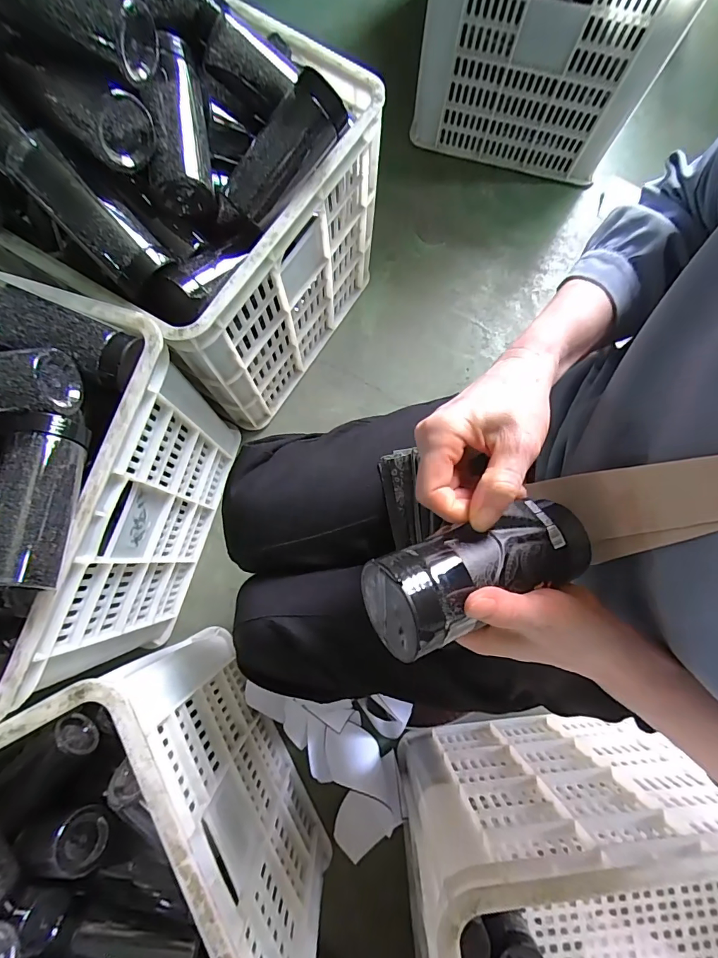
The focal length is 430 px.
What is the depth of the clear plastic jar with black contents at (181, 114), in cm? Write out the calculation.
Edge pixels: (165, 32), (185, 219)
Actual span ≈ 20.1 cm
Span in the image = √((185 − 165)² + (219 − 32)²) = 188 px
Distance from the camera = focal length × actual span ÷ span in the image = 430 × 20.1 ÷ 188 = 46.0 cm
